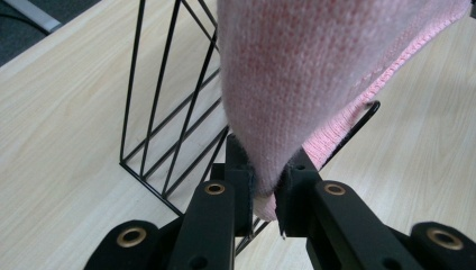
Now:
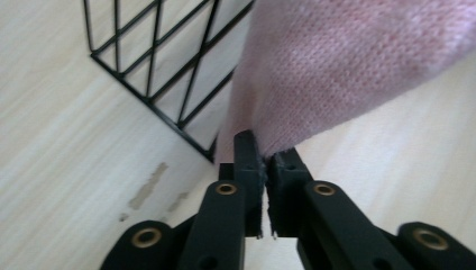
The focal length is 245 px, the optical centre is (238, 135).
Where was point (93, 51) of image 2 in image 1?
[122, 160]
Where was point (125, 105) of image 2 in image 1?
[144, 200]
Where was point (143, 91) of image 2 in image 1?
[157, 189]
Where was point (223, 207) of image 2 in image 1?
on the gripper
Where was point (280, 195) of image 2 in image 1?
on the gripper
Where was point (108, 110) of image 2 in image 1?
[131, 206]
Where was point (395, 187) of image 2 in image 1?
hidden
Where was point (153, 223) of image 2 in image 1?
on the gripper
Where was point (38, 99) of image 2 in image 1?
[79, 199]
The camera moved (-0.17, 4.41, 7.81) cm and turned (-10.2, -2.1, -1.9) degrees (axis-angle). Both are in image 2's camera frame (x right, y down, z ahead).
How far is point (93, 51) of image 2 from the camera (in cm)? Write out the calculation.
Same point in image 1: (122, 160)
Lens distortion: small
With the camera's turn undone = (122, 160) rotated by (10.2, 2.1, 1.9) degrees = (133, 113)
Disparity in y = 113 - 51 = 62 px
Pixels from centre = 113 - 135 = -22 px
Depth = (focal length * move down - pixels from centre * move ahead) / disparity = (245 * 4.41 - (-22) * 7.81) / 62 = (1080.45 - (-171.82)) / 62 = 1252.27 / 62 = 20.2 cm
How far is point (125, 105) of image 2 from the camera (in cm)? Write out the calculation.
Same point in image 1: (144, 200)
Lens distortion: small
With the camera's turn undone = (144, 200) rotated by (10.2, 2.1, 1.9) degrees = (155, 152)
Disparity in y = 152 - 105 = 47 px
Pixels from centre = 152 - 135 = 17 px
Depth = (focal length * move down - pixels from centre * move ahead) / disparity = (245 * 4.41 - 17 * 7.81) / 47 = (1080.45 - 132.77) / 47 = 947.68 / 47 = 20.2 cm
